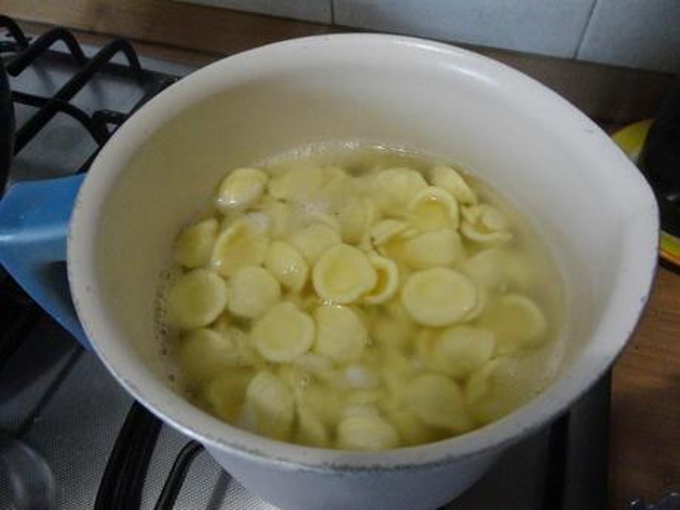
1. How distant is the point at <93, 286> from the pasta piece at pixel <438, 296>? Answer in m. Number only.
0.110
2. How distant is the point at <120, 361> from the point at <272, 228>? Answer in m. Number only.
0.103
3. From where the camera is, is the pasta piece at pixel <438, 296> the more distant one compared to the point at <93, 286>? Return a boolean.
true
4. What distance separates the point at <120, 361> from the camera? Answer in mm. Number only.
243
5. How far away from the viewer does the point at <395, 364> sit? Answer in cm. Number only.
29.9
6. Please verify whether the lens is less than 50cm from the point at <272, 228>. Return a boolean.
true
